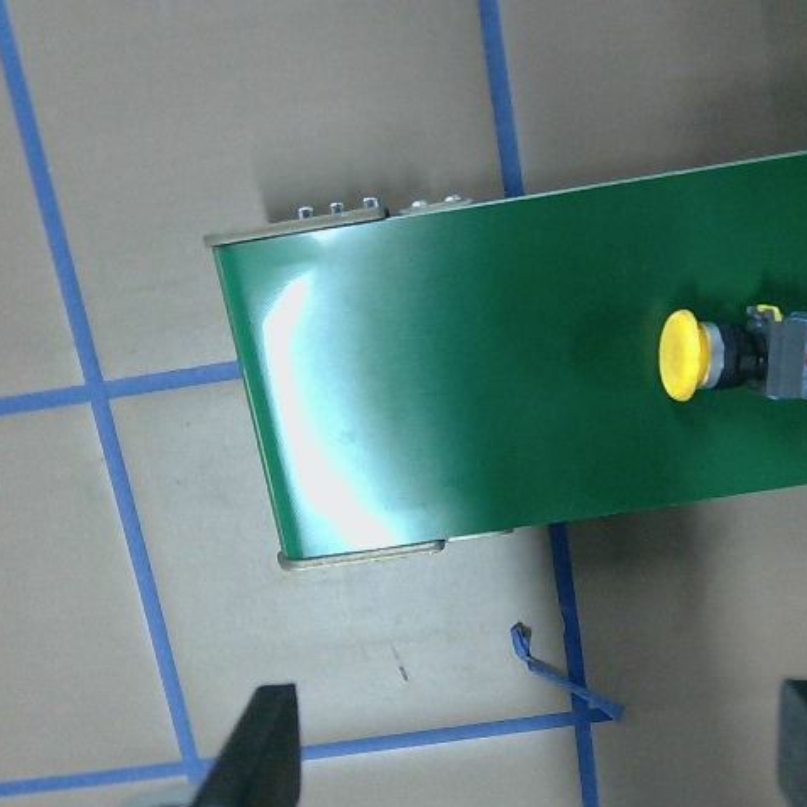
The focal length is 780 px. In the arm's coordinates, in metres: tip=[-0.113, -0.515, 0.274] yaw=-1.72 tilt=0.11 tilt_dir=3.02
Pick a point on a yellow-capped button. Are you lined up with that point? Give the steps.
Yellow-capped button: at (686, 345)
Spot straight below the gripper: (507, 438)
Offset right in the image ≈ 0.073 m
Offset up in the image ≈ 0.046 m
Image right, in the arm's axes = (cos(yaw), sin(yaw)) = (cos(-1.72), sin(-1.72)) = (-0.149, -0.989)
Image up, in the arm's axes = (-sin(yaw), cos(yaw)) = (0.989, -0.149)
Move = offset right × image right + offset up × image up = 0.073 × (-0.149, -0.989) + 0.046 × (0.989, -0.149) = (0.035, -0.079) m
New position = tip + move = (-0.113, -0.515) + (0.035, -0.079) = (-0.078, -0.594) m
Length of the move = √(0.035² + (-0.079)²) = 0.086 m
Lined up (within 0.02 m)? 0.086 ≥ 0.02, so no
